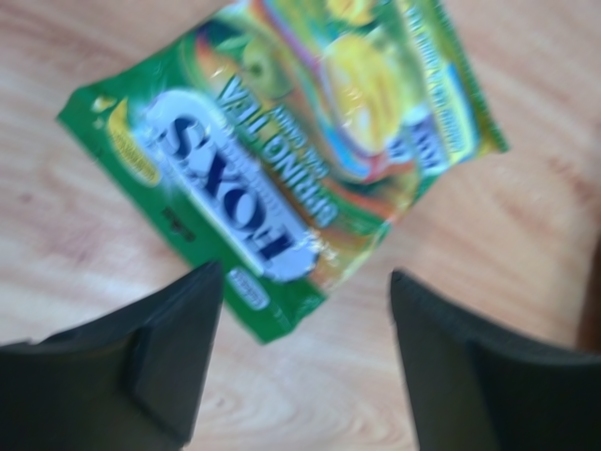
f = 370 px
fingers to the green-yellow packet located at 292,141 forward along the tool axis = 2 inches
